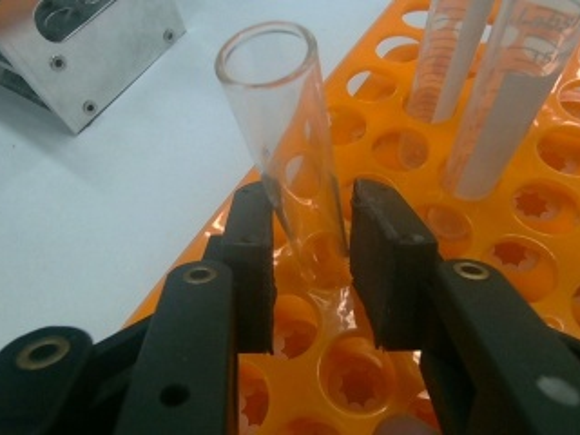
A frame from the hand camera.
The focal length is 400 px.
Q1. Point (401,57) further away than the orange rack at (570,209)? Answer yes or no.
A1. yes

